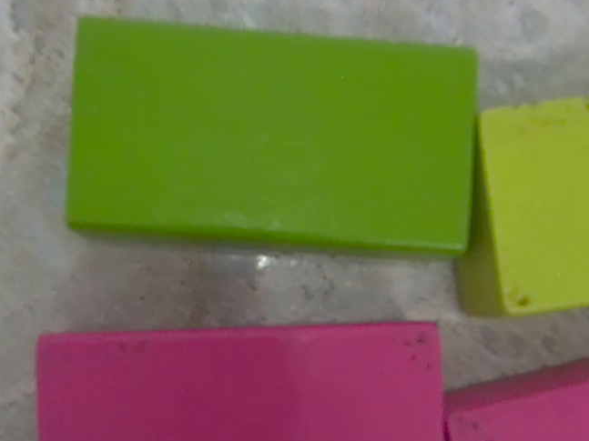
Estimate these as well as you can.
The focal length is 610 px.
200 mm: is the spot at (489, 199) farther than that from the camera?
Nope.
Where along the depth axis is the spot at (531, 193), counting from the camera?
97 mm.
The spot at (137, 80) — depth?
90 mm.
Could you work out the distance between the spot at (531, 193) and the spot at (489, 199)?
6 mm.
